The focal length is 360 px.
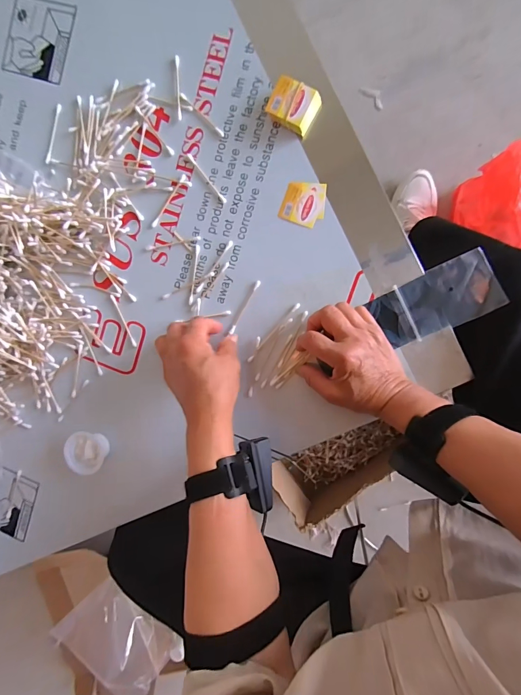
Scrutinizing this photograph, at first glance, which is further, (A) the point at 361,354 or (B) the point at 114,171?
(B) the point at 114,171

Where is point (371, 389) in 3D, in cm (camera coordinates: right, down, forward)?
(11.1, 4.2, 35.9)

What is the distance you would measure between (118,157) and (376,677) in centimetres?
53.7

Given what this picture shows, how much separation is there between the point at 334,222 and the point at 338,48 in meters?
0.713

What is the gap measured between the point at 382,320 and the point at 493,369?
0.123 meters

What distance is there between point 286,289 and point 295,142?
0.166 metres

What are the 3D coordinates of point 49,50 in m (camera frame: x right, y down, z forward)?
(-0.266, -0.374, 0.451)

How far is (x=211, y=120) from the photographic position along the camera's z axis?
42.2 cm

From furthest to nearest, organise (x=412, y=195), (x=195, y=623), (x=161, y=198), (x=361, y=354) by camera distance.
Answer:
(x=412, y=195) > (x=161, y=198) > (x=361, y=354) > (x=195, y=623)

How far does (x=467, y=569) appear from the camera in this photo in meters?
0.297

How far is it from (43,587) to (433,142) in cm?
157.2

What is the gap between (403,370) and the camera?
1.303 ft

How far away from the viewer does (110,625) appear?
2.859ft

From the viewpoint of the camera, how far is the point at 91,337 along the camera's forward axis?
1.535 ft

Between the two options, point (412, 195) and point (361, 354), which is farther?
point (412, 195)

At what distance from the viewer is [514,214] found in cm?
57.7

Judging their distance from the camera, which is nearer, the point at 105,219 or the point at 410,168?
the point at 105,219

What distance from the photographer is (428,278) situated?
39.0cm

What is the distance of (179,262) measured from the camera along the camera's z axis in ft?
1.451

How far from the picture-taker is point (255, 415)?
1.425ft

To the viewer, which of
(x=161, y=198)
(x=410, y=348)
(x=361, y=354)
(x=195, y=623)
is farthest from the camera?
(x=161, y=198)

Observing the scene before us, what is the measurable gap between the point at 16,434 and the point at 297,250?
452 millimetres

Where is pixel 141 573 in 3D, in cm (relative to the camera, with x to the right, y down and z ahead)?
(-15.4, 29.3, 46.4)
